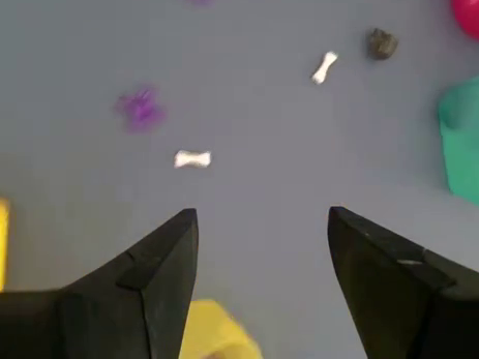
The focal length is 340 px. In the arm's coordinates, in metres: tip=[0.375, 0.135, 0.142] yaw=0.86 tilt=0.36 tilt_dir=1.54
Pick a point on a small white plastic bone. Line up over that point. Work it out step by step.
Small white plastic bone: at (186, 158)
Spot straight below the gripper: (189, 171)
Error right in the image ≈ -0.003 m
Error up in the image ≈ 0.009 m
Image right, in the arm's axes = (cos(yaw), sin(yaw)) = (cos(0.86), sin(0.86)) = (0.652, 0.758)
Image up, in the arm's axes = (-sin(yaw), cos(yaw)) = (-0.758, 0.652)
Move = error right · image right + error up · image up = -0.003 · (0.652, 0.758) + 0.009 · (-0.758, 0.652) = (-0.009, 0.004) m
Target = tip + move = (0.375, 0.135) + (-0.009, 0.004) = (0.366, 0.139) m
Distance to move = √((-0.009)² + 0.004²) = 0.010 m
Already lined up (within 0.02 m)? 0.010 < 0.02, so yes
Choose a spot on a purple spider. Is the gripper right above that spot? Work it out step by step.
Purple spider: at (141, 109)
Spot straight below the gripper: (189, 171)
Error right in the image ≈ -0.034 m
Error up in the image ≈ 0.044 m
Image right, in the arm's axes = (cos(yaw), sin(yaw)) = (cos(0.86), sin(0.86)) = (0.652, 0.758)
Image up, in the arm's axes = (-sin(yaw), cos(yaw)) = (-0.758, 0.652)
Move = error right · image right + error up · image up = -0.034 · (0.652, 0.758) + 0.044 · (-0.758, 0.652) = (-0.056, 0.003) m
Target = tip + move = (0.375, 0.135) + (-0.056, 0.003) = (0.319, 0.138) m
Distance to move = √((-0.056)² + 0.003²) = 0.056 m
Lined up (within 0.02 m)? 0.056 ≥ 0.02, so no
